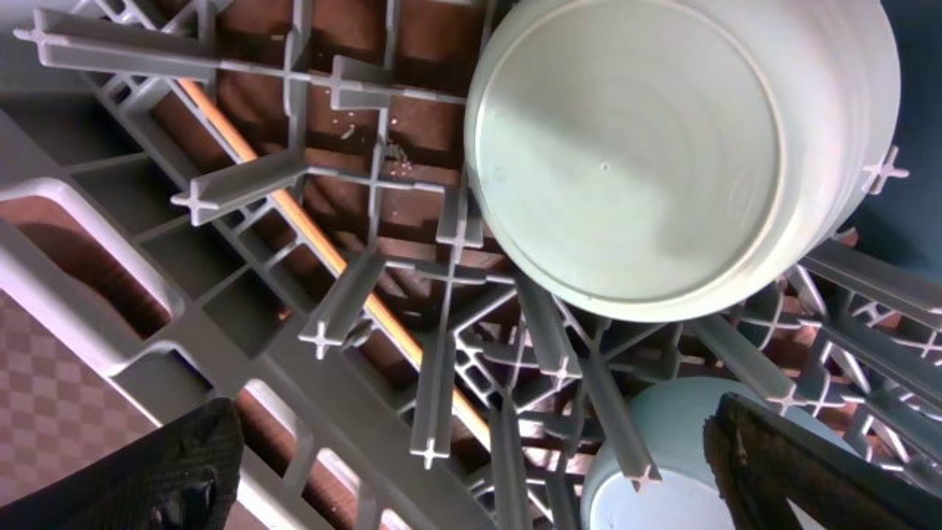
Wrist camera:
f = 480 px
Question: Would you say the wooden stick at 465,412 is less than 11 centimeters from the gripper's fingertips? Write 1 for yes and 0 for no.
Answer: 0

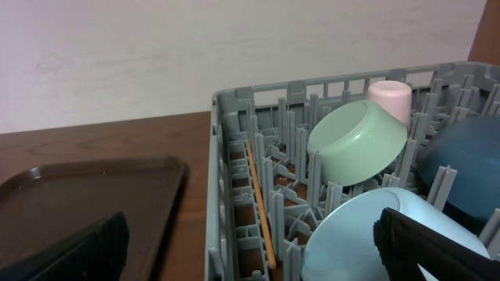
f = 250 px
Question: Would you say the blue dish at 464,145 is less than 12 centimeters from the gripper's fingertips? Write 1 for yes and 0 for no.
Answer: 0

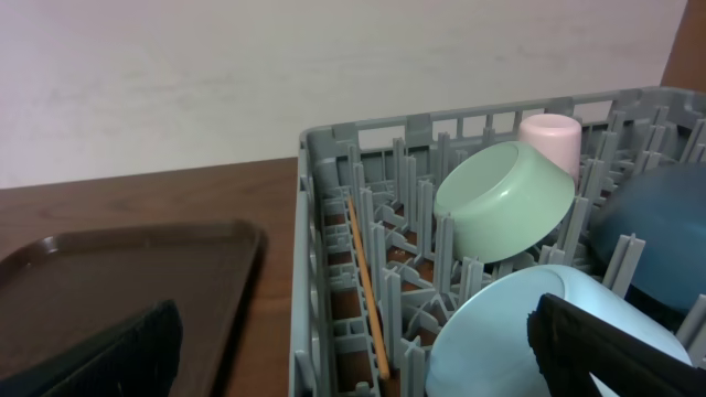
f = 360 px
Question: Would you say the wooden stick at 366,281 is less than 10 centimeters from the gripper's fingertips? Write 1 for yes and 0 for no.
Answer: 0

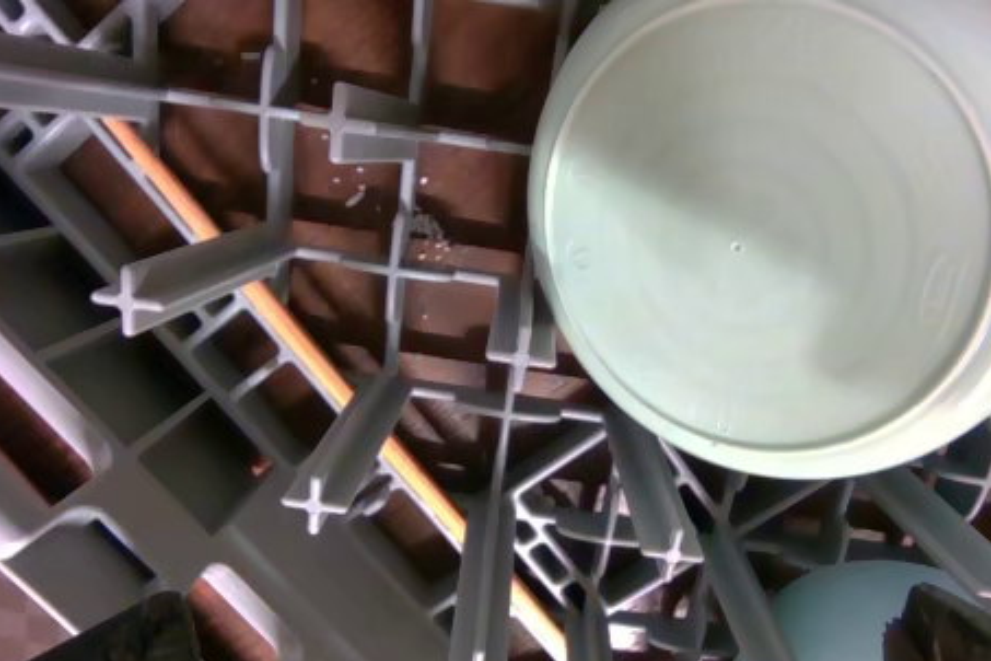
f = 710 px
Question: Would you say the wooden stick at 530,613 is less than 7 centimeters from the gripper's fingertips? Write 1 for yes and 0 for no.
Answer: 0

